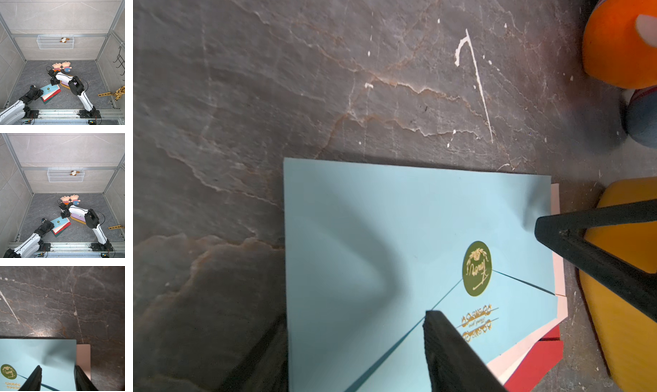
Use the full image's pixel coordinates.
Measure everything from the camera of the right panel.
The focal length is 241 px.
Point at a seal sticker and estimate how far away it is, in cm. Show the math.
Pixel: (477, 268)
Edge pixels: (477, 241), (477, 295)
Size in the image = 295 - 241 = 54 px
Real size ~ 3.2 cm
Distance from the camera = focal length * real size / size in the image = 241 * 3.2 / 54 = 14.3 cm
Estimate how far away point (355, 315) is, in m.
0.11
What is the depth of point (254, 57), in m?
0.09
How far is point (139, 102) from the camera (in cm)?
7.5
